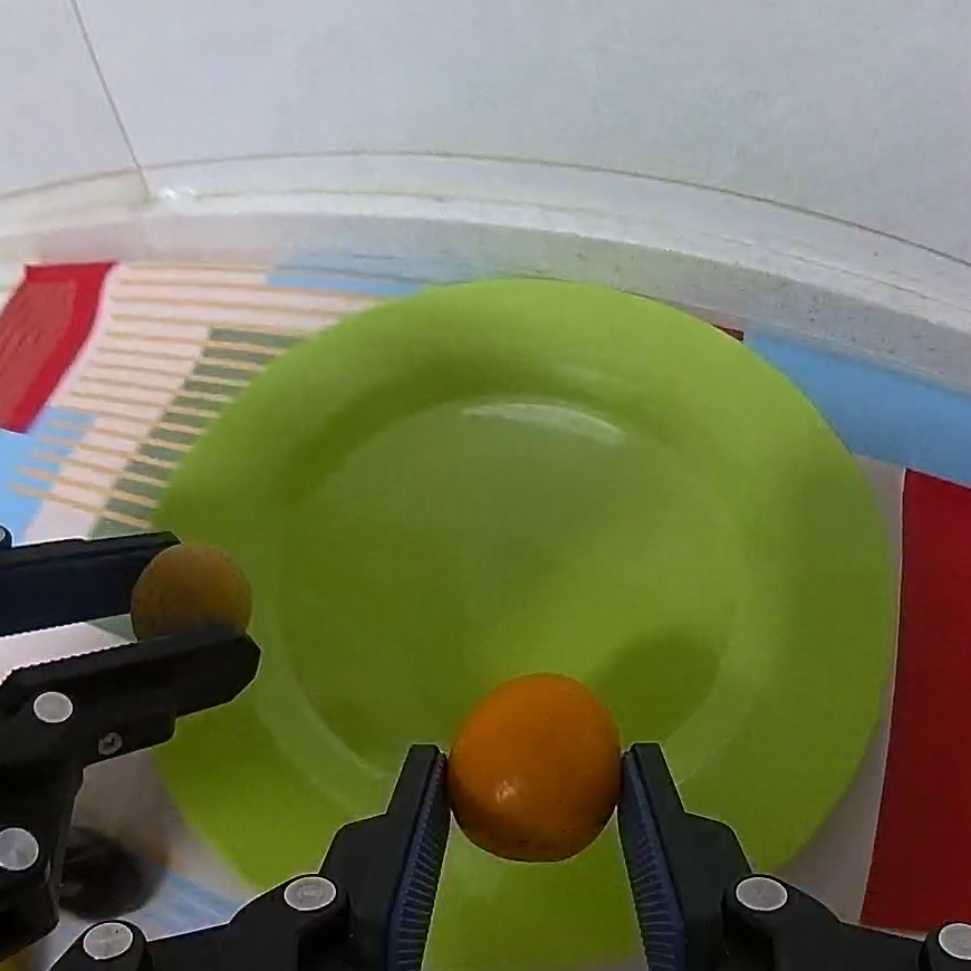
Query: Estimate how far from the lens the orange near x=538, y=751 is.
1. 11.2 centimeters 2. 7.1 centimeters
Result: 1. 11.2 centimeters
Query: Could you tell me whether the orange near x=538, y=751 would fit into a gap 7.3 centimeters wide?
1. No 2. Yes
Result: 2. Yes
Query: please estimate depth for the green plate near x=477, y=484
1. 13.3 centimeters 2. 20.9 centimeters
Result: 2. 20.9 centimeters
